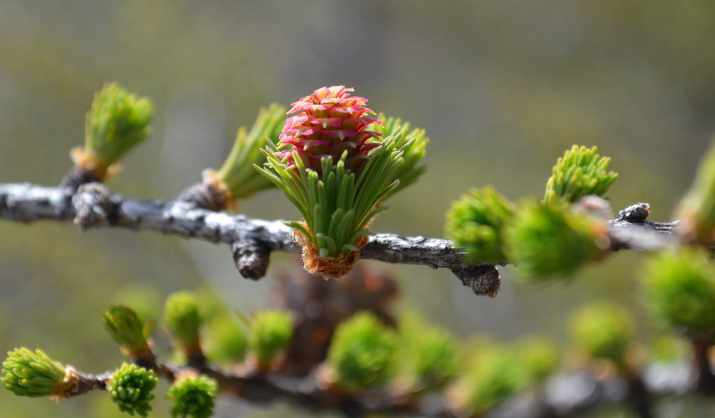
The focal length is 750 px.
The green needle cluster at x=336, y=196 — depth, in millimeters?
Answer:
116 millimeters.
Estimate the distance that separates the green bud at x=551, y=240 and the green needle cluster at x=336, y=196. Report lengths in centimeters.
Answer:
3 centimeters.
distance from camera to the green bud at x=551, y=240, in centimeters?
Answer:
10 centimeters.
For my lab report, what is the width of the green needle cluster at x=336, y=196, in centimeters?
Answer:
2 centimeters.
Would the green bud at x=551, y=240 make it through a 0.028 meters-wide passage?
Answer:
Yes.
